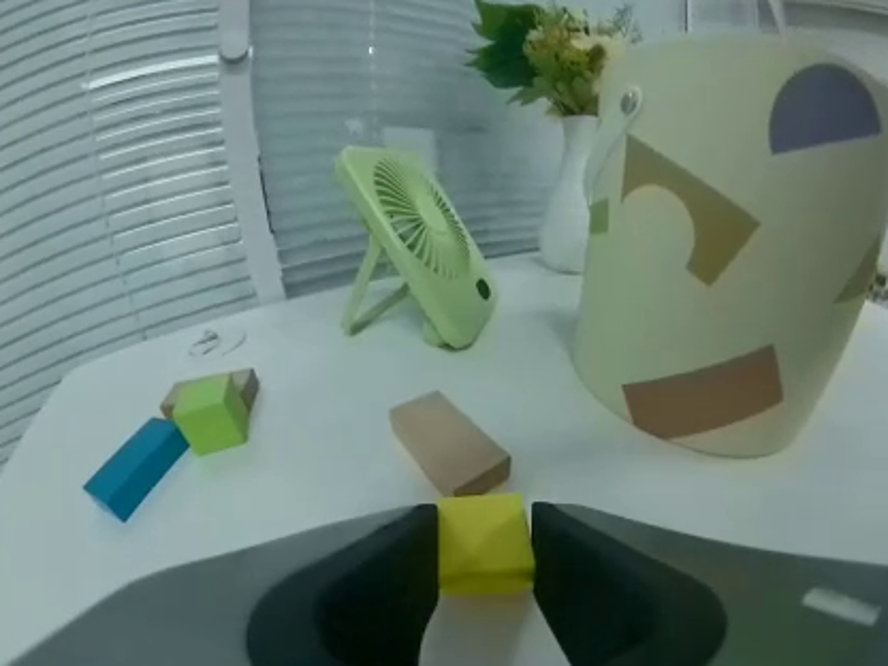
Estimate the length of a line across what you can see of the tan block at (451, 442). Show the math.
Actual span ≈ 3.3 cm
Edges: (423, 470), (473, 421)
Span in the image = √((473 − 423)² + (470 − 421)²) = 70 px
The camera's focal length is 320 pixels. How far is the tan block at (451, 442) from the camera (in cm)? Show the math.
Depth = focal length × actual span ÷ span in the image = 320 × 3.3 ÷ 70 = 15.1 cm
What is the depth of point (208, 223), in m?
0.270
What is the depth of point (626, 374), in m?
0.166
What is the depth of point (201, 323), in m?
0.300
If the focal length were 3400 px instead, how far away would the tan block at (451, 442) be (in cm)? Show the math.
Depth = focal length × actual span ÷ span in the image = 3400 × 3.3 ÷ 70 = 160.3 cm
